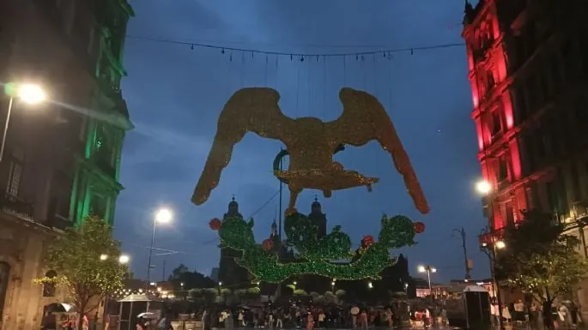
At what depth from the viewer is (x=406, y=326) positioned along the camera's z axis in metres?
27.4

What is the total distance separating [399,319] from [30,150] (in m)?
22.8

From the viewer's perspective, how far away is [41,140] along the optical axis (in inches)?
1015

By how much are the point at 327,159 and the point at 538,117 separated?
2397 centimetres

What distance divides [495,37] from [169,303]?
35588 mm

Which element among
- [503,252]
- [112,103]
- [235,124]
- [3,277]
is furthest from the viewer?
[112,103]

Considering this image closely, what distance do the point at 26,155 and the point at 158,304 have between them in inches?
660

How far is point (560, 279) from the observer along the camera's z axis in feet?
77.2

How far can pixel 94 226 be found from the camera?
73.7ft

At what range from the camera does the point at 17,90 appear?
1420cm

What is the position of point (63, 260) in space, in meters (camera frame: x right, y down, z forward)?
(-10.41, 4.31, 21.69)

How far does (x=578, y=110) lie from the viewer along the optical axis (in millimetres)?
29938

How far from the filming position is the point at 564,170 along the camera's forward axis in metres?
31.4

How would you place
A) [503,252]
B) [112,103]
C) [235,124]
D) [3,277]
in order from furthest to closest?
[112,103], [503,252], [3,277], [235,124]

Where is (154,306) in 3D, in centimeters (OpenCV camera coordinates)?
(-1072, 1085, 3672)

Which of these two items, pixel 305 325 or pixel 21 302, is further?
pixel 305 325

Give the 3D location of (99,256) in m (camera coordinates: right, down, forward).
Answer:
(-8.87, 4.18, 21.81)

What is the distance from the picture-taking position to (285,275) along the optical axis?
59.5 feet

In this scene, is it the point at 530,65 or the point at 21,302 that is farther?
the point at 530,65

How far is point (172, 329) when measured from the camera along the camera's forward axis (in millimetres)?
21953

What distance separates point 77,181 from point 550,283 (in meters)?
27.5

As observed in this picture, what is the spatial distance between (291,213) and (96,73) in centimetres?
2113

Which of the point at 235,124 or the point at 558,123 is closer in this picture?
the point at 235,124
